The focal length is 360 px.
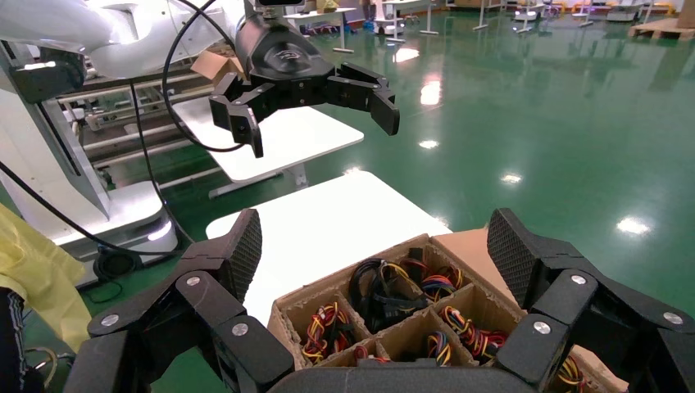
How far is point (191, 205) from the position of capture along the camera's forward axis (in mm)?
2276

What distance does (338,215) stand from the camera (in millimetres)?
1063

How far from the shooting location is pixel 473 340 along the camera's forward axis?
394 mm

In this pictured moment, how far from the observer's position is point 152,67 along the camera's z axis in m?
0.54

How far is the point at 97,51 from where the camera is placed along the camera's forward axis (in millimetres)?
502

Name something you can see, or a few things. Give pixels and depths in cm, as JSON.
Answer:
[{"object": "white tabletop", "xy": [328, 220], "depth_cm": 104.3}]

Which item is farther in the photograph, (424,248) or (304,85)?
(424,248)

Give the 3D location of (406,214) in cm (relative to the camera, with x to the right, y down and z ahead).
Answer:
(16.7, 4.4, 105.8)

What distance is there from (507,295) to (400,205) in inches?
26.28

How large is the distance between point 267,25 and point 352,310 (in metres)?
0.34

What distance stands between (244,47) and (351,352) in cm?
34.7

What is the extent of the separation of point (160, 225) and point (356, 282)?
1733 mm

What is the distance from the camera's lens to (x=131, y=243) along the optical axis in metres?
1.78

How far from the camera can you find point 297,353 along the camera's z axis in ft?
1.30

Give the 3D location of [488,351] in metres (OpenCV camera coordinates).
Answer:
(0.152, 0.167, 0.390)

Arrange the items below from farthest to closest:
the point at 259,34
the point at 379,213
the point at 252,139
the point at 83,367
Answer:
1. the point at 379,213
2. the point at 259,34
3. the point at 252,139
4. the point at 83,367

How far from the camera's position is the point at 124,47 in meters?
0.50

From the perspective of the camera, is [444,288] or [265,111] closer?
[265,111]
